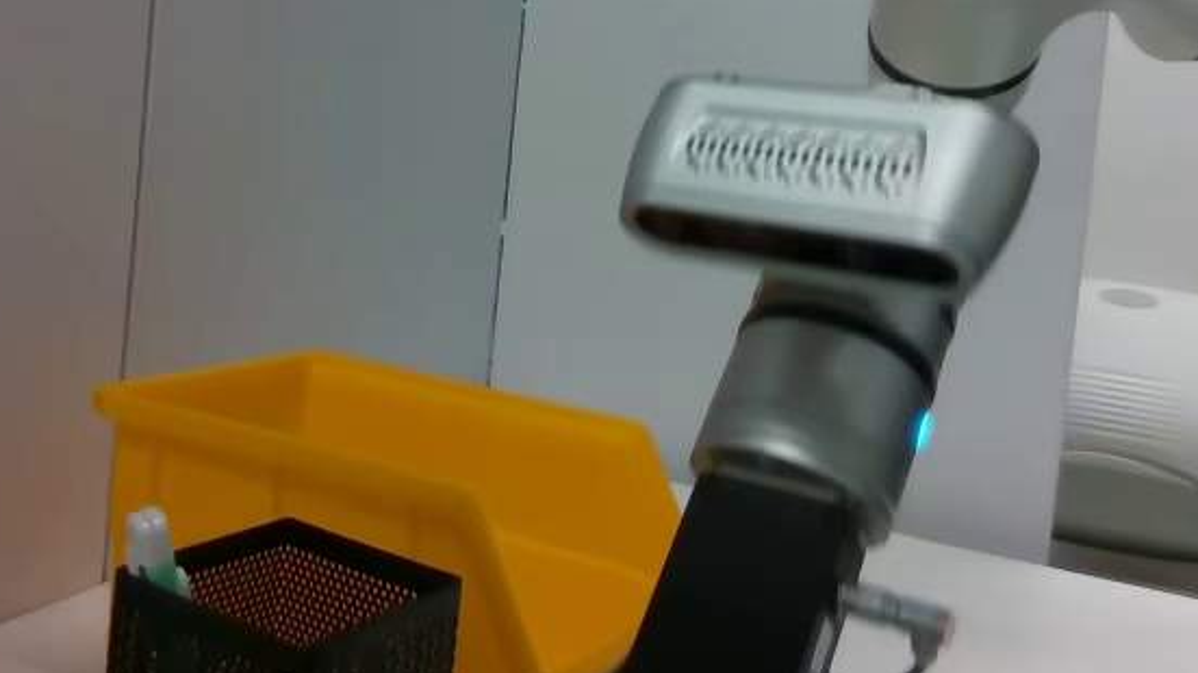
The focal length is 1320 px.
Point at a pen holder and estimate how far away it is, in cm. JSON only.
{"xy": [296, 604], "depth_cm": 42.2}
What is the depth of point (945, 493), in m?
0.890
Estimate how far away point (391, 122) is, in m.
0.842
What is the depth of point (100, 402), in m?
0.532
